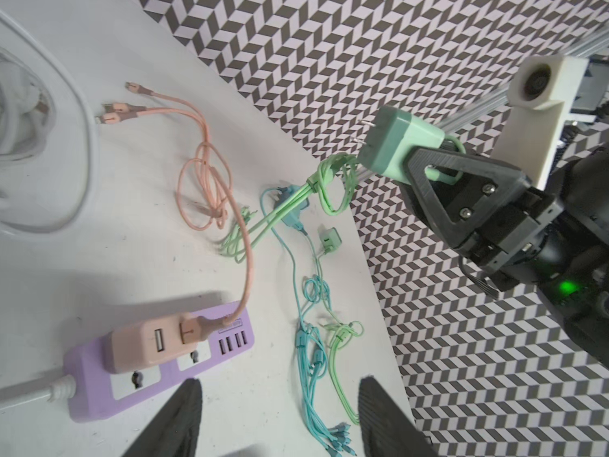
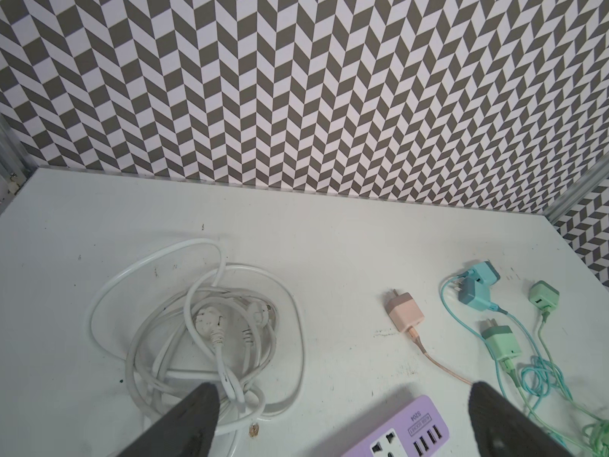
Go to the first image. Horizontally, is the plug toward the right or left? Left
